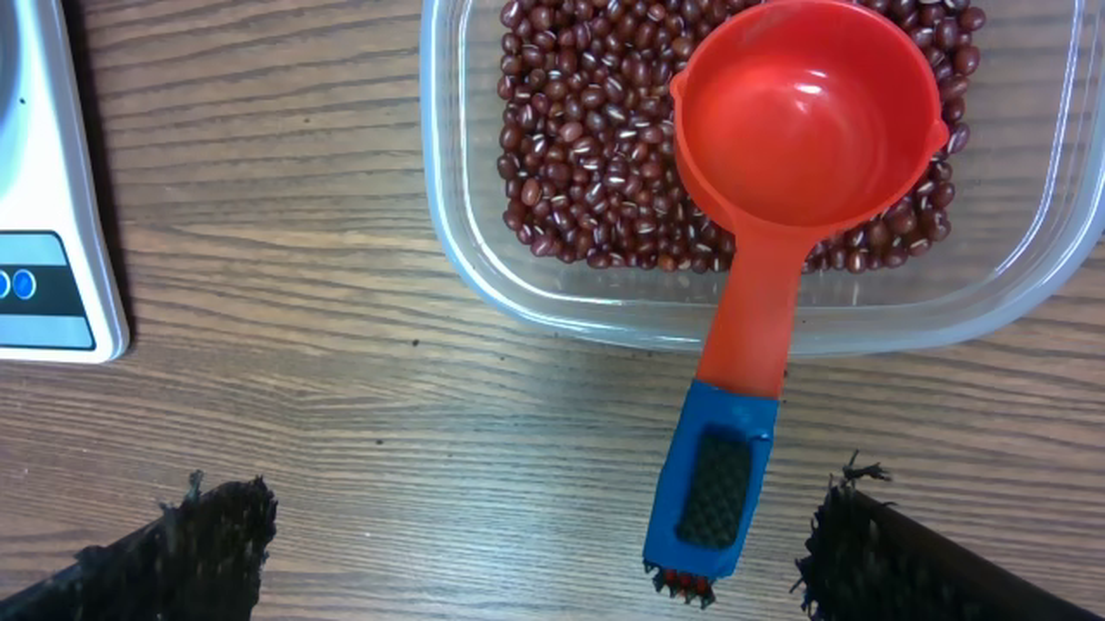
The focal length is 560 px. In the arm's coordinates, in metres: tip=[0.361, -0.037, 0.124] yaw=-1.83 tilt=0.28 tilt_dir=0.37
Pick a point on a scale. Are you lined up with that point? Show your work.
Scale: at (63, 321)
Where the gripper would land: (604, 329)
Gap right in the image ≈ -0.242 m
Gap up in the image ≈ -0.004 m
Image right, in the arm's axes = (cos(yaw), sin(yaw)) = (cos(-1.83), sin(-1.83)) = (-0.256, -0.967)
Image up, in the arm's axes = (-sin(yaw), cos(yaw)) = (0.967, -0.256)
Move = gap right * image right + gap up * image up = -0.242 * (-0.256, -0.967) + (-0.004) * (0.967, -0.256) = (0.058, 0.235) m
Target = tip + move = (0.361, -0.037) + (0.058, 0.235) = (0.419, 0.198) m
Length of the move = sqrt(0.058^2 + 0.235^2) = 0.242 m
Lined up (within 0.02 m)? 0.242 >= 0.02, so no
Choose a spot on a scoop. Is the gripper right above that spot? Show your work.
Scoop: at (812, 131)
Where the gripper would land: (604, 329)
Gap right in the image ≈ 0.060 m
Gap up in the image ≈ 0.071 m
Image right, in the arm's axes = (cos(yaw), sin(yaw)) = (cos(-1.83), sin(-1.83)) = (-0.256, -0.967)
Image up, in the arm's axes = (-sin(yaw), cos(yaw)) = (0.967, -0.256)
Move = gap right * image right + gap up * image up = 0.060 * (-0.256, -0.967) + 0.071 * (0.967, -0.256) = (0.053, -0.076) m
Target = tip + move = (0.361, -0.037) + (0.053, -0.076) = (0.414, -0.113) m
Length of the move = sqrt(0.053^2 + (-0.076)^2) = 0.093 m
Lined up (within 0.02 m)? 0.093 >= 0.02, so no
